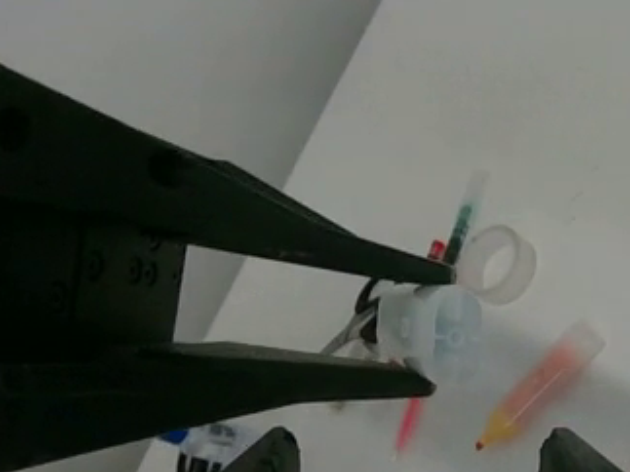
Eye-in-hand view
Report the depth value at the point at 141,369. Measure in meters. Its depth is about 0.167 meters.
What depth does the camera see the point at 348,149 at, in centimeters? It's roughly 71.6 centimeters from the lens.
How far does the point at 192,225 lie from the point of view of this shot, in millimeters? It's about 171 millimeters away.
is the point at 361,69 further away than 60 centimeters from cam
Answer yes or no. yes
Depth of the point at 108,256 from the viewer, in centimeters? Somewhere near 19.4 centimeters.
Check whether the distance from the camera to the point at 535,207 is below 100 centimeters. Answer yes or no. yes
